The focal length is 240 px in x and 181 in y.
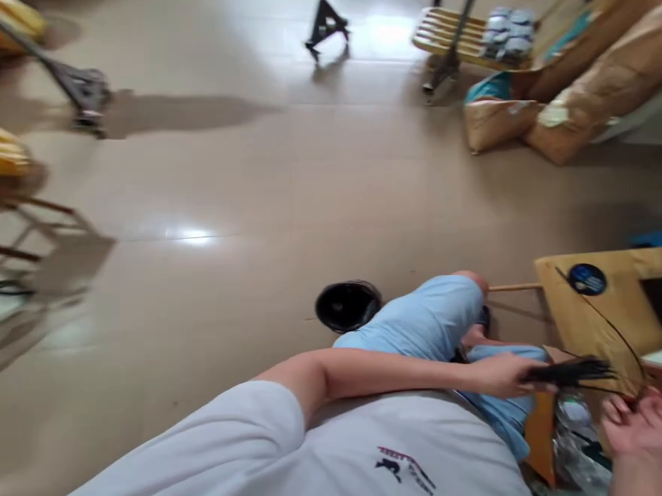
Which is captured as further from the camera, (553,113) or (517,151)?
(517,151)

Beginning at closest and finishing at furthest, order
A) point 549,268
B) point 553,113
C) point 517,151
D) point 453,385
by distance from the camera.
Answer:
1. point 453,385
2. point 549,268
3. point 553,113
4. point 517,151

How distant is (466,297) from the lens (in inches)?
18.00

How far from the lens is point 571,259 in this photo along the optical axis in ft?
1.399

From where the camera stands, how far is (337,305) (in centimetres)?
114.2

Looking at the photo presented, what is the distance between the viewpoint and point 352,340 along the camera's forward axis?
47.7 centimetres

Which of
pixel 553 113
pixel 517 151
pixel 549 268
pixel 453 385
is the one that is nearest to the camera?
pixel 453 385

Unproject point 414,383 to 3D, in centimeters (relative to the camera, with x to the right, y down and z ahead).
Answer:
(11.9, 26.1, 31.3)

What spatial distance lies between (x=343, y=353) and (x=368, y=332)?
0.143 m

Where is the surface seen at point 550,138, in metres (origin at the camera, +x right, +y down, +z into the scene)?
(1.376, -0.932, 1.258)

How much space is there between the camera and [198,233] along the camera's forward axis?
4.846ft

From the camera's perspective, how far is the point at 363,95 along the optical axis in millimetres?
1437

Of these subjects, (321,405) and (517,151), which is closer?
(321,405)

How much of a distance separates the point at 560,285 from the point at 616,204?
181.6 cm

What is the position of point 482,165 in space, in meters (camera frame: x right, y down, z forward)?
(1.072, -0.785, 1.519)

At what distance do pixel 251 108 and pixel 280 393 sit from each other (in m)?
1.702

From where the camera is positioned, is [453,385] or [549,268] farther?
[549,268]

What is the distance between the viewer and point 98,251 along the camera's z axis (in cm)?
157.1

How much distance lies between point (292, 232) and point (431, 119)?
1418 millimetres

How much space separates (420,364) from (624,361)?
0.462 m

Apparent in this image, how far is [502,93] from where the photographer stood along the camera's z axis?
138.0 centimetres

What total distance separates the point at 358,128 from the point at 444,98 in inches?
34.31

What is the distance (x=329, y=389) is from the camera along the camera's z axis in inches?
12.52
